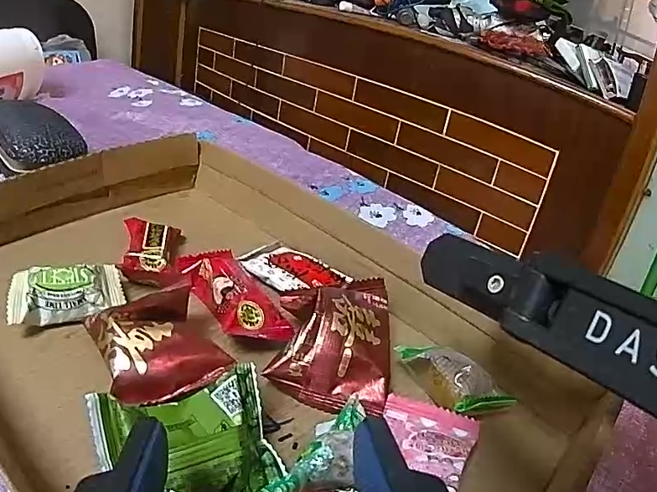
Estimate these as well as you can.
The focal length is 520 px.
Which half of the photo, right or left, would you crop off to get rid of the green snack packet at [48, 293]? left
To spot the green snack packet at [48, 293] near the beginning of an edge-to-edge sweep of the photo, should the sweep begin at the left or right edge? left
